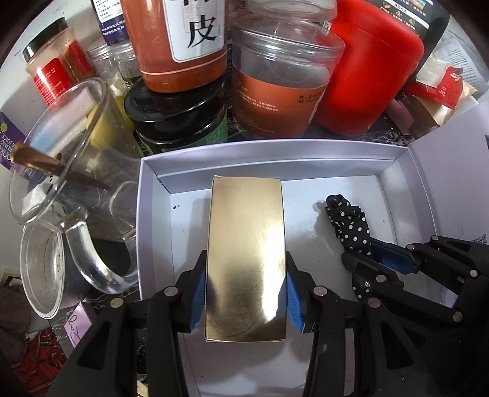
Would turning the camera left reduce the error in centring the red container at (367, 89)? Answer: No
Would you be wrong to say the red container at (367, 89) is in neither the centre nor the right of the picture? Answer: Yes
